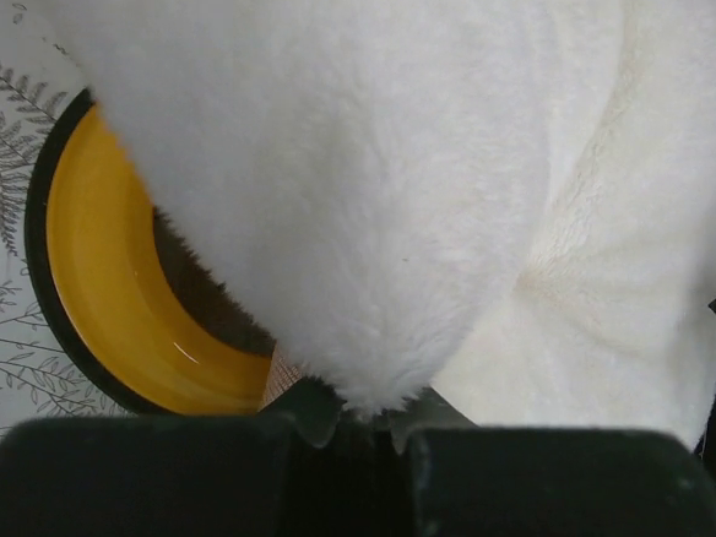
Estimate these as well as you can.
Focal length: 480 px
Point to the yellow dish.
(114,312)

